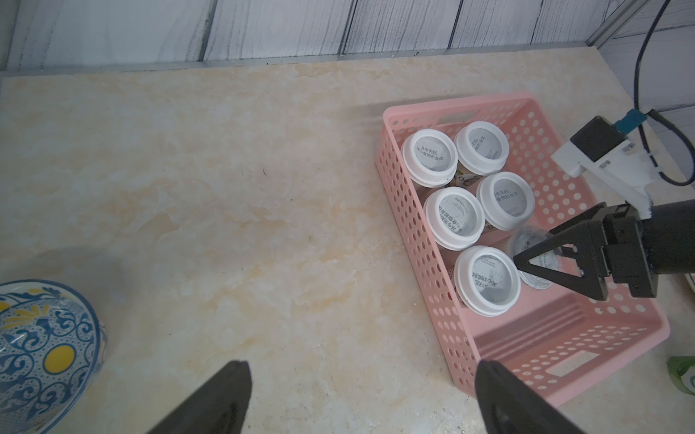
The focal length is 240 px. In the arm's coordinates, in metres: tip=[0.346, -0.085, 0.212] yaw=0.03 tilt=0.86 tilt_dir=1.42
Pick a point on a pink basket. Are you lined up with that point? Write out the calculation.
Pink basket: at (563, 339)
Where the gripper would land, going straight down: (320, 341)
Error right in the image ≈ 0.314 m
Error up in the image ≈ -0.003 m
Image right, in the arm's axes = (cos(yaw), sin(yaw)) = (cos(0.03), sin(0.03)) = (1.000, 0.030)
Image up, in the arm's axes = (-sin(yaw), cos(yaw)) = (-0.030, 1.000)
Move = error right · image right + error up · image up = 0.314 · (1.000, 0.030) + (-0.003) · (-0.030, 1.000) = (0.314, 0.006) m
Target = tip + move = (0.346, -0.085) + (0.314, 0.006) = (0.660, -0.079) m
Distance to move = √(0.314² + 0.006²) = 0.314 m
Lined up (within 0.02 m)? 0.314 ≥ 0.02, so no
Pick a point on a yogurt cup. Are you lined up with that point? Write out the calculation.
Yogurt cup: at (481, 140)
Where the gripper would land, going straight down: (320, 341)
Error right in the image ≈ 0.193 m
Error up in the image ≈ 0.223 m
Image right, in the arm's axes = (cos(yaw), sin(yaw)) = (cos(0.03), sin(0.03)) = (1.000, 0.030)
Image up, in the arm's axes = (-sin(yaw), cos(yaw)) = (-0.030, 1.000)
Move = error right · image right + error up · image up = 0.193 · (1.000, 0.030) + 0.223 · (-0.030, 1.000) = (0.186, 0.229) m
Target = tip + move = (0.346, -0.085) + (0.186, 0.229) = (0.532, 0.144) m
Distance to move = √(0.186² + 0.229²) = 0.295 m
Lined up (within 0.02 m)? 0.295 ≥ 0.02, so no
